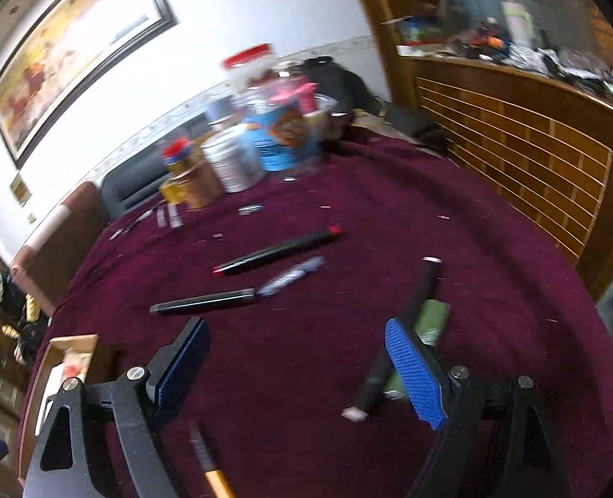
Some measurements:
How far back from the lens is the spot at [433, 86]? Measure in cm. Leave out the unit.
83.8

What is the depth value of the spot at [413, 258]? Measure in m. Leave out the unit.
0.222

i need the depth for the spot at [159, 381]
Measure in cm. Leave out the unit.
6.3

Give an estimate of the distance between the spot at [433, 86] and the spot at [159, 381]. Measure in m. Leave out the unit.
1.218

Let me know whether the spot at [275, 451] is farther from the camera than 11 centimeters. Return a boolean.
true

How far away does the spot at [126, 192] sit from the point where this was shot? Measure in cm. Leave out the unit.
131.2

